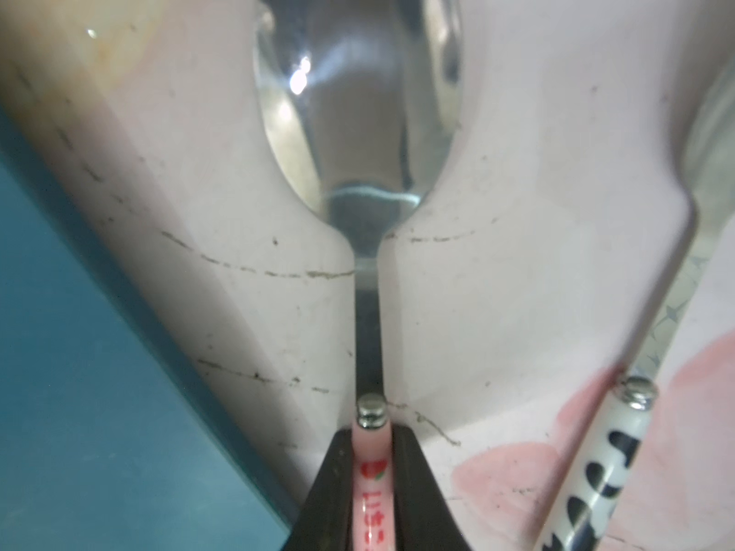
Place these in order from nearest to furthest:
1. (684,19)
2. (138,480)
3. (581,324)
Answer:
(684,19) < (581,324) < (138,480)

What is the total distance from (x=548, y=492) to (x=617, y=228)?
0.084 meters

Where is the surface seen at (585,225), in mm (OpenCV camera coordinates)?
(49, -10, 68)

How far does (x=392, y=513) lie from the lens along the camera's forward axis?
81mm

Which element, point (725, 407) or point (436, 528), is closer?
point (436, 528)

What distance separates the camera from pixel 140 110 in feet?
0.202

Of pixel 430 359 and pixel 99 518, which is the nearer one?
pixel 430 359

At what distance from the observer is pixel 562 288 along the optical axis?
0.074 meters

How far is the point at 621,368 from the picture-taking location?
3.27 inches

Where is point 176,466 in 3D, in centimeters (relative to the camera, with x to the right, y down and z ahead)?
(-5.9, 5.5, 9.7)

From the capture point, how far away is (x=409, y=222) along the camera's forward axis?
0.069 metres

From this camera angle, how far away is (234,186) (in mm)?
67

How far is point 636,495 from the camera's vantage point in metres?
0.103

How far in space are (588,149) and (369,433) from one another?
0.077 m

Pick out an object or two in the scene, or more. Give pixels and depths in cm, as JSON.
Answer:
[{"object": "cow-patterned spoon", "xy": [621, 452], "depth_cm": 8.1}]

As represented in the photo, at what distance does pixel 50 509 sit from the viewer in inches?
4.08

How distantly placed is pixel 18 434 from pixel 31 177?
77mm
